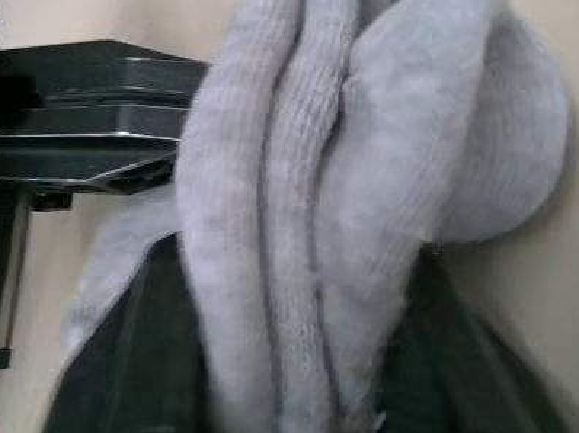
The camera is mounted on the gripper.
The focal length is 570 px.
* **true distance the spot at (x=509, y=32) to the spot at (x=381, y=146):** 0.029 m
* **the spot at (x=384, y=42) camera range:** 0.068 m
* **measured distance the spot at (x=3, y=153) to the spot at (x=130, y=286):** 0.071 m
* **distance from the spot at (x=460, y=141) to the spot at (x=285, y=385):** 0.035 m
